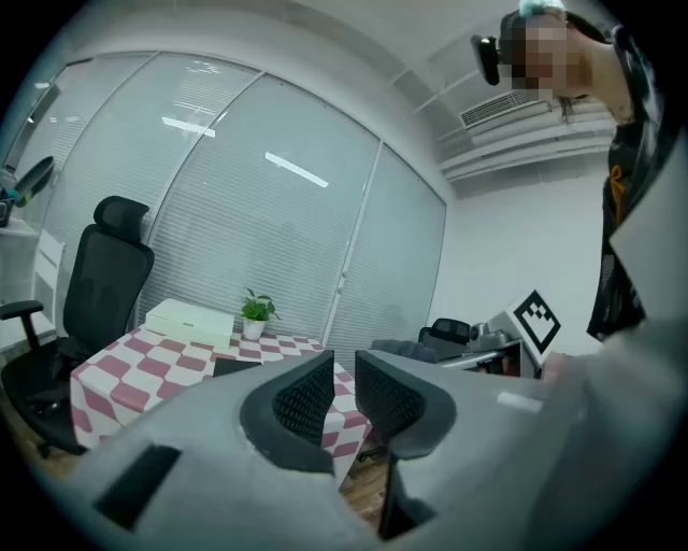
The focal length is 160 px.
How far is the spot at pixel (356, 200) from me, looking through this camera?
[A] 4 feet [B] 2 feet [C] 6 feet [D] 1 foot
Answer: A
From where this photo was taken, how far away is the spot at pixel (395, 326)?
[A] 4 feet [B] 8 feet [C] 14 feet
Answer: A
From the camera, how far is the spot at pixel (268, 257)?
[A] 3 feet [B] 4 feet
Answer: A
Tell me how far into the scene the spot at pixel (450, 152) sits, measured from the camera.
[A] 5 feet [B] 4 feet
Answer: A
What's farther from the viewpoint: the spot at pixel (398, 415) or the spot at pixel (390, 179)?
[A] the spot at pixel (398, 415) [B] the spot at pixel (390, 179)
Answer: B
